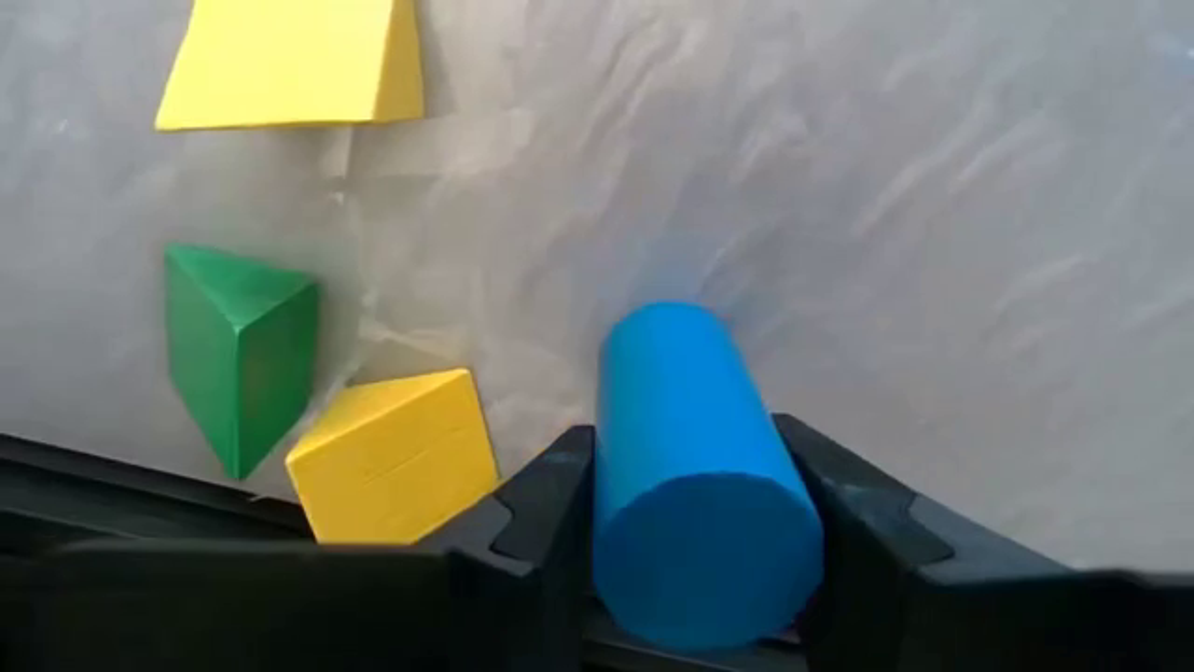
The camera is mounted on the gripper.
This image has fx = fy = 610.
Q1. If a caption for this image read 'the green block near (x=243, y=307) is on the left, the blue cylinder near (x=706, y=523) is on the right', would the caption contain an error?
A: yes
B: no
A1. B

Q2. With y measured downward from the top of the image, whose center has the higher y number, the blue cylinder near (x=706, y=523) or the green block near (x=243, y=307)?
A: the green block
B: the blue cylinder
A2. B

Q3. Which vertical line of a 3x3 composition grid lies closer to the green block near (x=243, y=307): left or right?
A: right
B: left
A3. B

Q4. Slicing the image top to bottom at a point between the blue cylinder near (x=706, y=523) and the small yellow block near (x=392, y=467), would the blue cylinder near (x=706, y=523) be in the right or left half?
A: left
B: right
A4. B

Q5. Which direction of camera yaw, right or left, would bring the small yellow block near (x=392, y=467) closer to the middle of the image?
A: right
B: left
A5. B

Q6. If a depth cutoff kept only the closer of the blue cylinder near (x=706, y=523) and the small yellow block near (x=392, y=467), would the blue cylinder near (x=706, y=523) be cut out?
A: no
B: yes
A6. A

